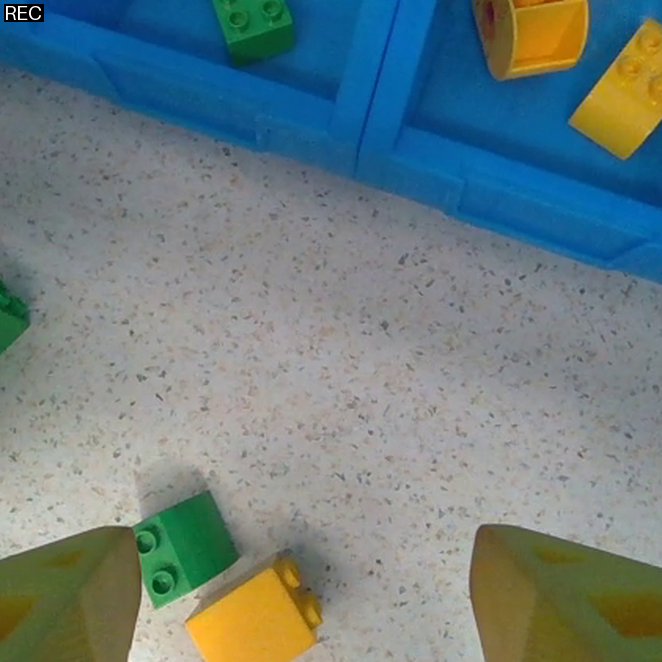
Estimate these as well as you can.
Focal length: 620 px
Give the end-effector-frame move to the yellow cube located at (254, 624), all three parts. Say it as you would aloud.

two centimetres left / twelve centimetres down / eight centimetres forward

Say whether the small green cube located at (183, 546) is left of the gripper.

yep

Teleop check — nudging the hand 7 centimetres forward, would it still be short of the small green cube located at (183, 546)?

yep

